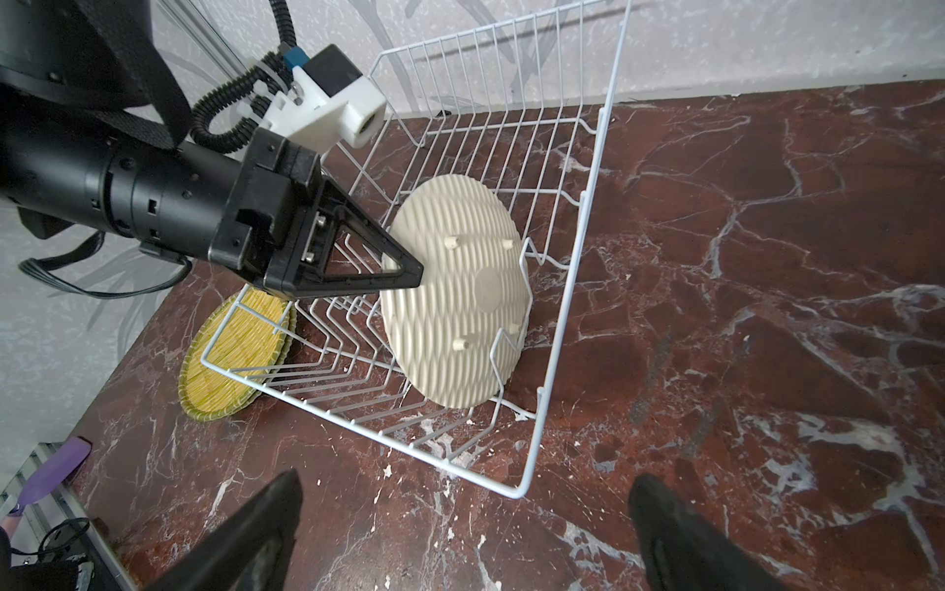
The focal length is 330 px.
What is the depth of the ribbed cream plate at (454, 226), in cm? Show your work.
Real size ≈ 17.2 cm
Edge pixels: (447, 406), (463, 176)
Apparent size = sqrt((463 - 447)^2 + (406 - 176)^2) = 231 px
Depth = focal length * real size / apparent size = 330 * 17.2 / 231 = 24.6 cm
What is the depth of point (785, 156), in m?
0.33
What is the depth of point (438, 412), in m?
0.34
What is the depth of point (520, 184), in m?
0.43
